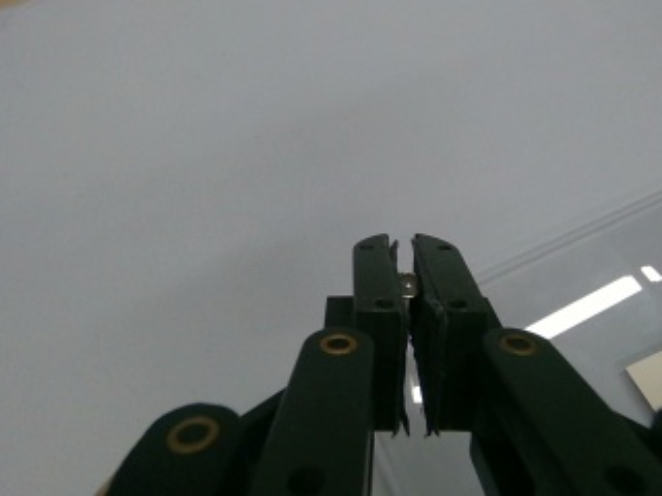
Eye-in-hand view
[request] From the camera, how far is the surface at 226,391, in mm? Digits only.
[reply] 200
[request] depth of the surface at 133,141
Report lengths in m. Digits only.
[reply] 0.287
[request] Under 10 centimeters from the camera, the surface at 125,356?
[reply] No
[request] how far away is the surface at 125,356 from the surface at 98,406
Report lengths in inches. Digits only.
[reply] 1.0
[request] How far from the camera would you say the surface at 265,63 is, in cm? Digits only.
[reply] 28.0
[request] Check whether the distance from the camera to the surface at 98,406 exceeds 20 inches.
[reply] No
